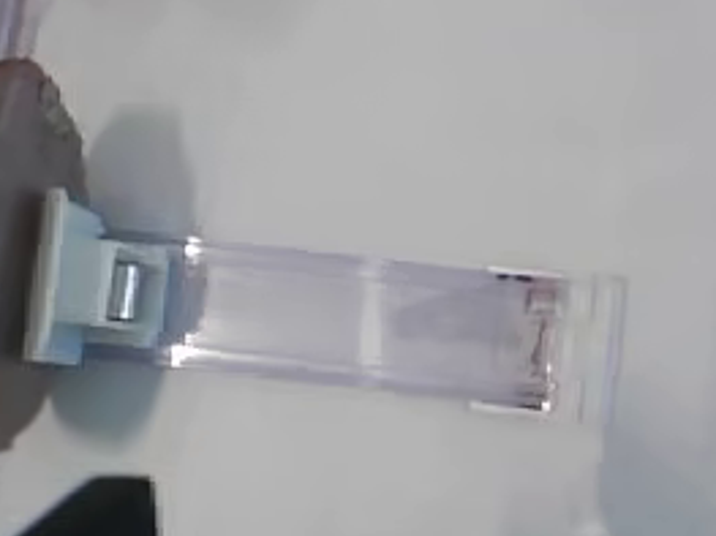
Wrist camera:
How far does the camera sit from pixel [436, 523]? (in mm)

337 millimeters.

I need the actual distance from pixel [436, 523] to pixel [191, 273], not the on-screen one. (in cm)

9.1 centimeters.

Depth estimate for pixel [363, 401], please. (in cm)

34.3 centimeters.

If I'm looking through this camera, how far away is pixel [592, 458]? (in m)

0.334 meters.

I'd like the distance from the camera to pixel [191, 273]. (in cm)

35.1 centimeters.

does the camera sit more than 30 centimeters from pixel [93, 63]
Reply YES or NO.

YES.

